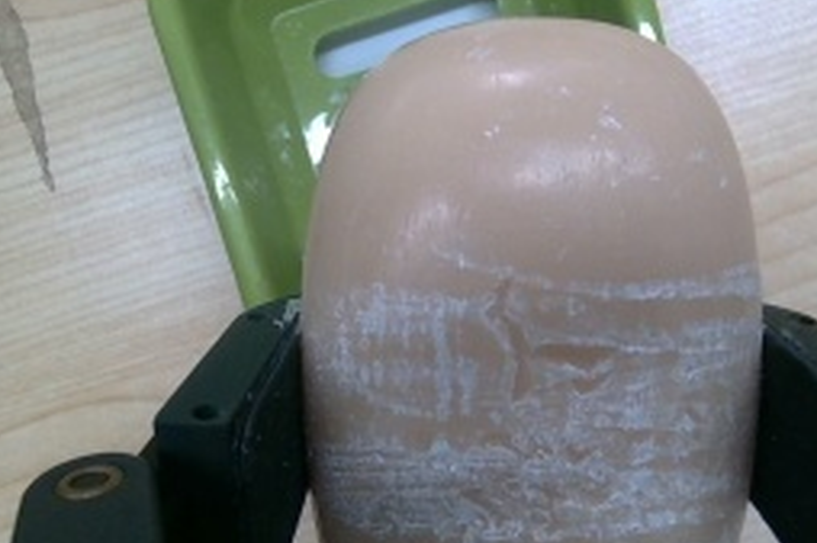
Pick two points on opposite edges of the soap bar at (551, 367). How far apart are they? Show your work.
Real size ≈ 4.8 cm
Endpoints: (307, 367), (757, 367)
Apparent size = 757 - 307 = 450 px
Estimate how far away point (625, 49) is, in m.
0.070
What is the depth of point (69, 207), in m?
0.174
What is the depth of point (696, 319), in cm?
6.7
